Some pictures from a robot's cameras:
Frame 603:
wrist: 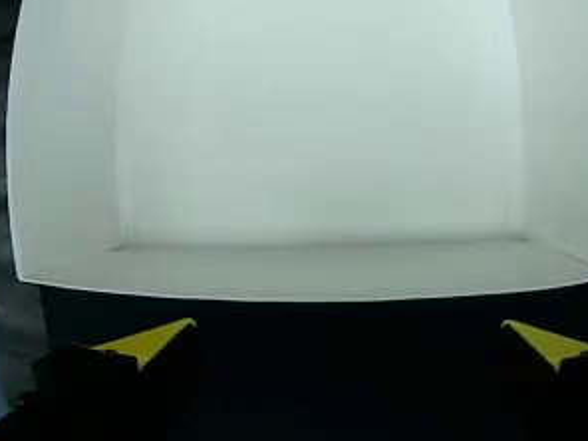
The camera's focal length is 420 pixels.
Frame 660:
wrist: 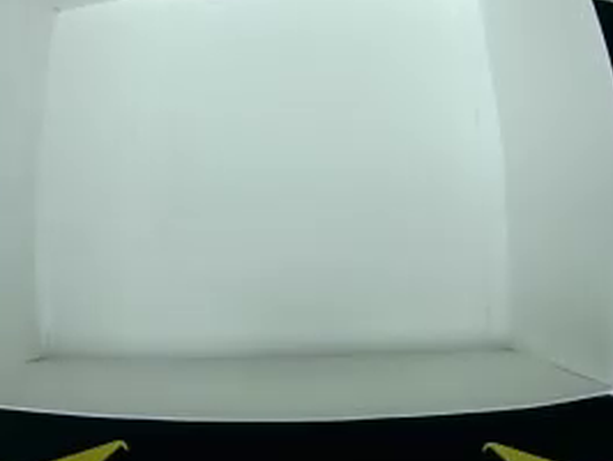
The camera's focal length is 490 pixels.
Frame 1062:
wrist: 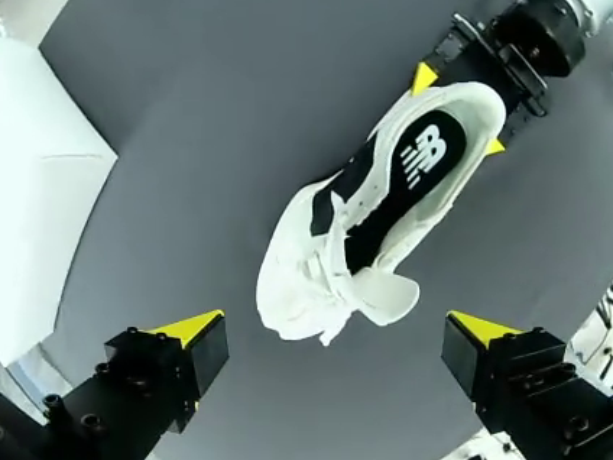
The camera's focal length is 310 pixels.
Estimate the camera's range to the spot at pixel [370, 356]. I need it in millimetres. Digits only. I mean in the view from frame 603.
358
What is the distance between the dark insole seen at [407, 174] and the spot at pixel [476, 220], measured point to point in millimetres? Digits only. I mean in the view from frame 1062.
114
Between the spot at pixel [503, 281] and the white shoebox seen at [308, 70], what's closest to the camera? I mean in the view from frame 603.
spot at pixel [503, 281]
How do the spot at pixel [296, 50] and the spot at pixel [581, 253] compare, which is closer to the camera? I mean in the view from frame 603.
spot at pixel [581, 253]
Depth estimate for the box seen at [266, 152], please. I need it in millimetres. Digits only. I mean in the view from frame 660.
350
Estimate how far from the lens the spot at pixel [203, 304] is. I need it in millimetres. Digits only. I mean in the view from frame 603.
372
